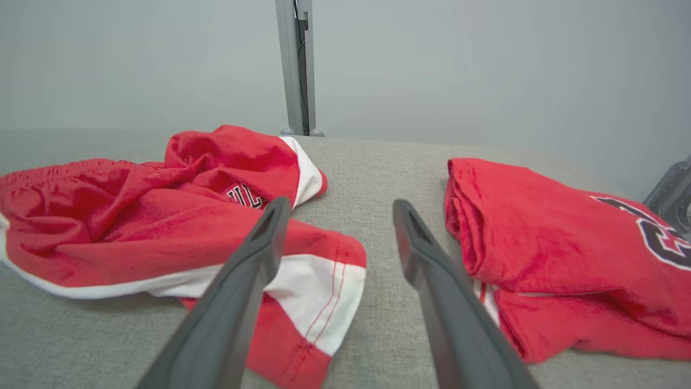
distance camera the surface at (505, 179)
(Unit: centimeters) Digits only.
24.0
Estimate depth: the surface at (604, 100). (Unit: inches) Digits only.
22.5
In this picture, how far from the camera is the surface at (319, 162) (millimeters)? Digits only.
313
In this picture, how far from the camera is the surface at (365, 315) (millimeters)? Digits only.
162
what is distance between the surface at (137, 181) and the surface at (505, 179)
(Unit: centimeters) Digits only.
29.9
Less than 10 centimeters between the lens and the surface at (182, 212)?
no
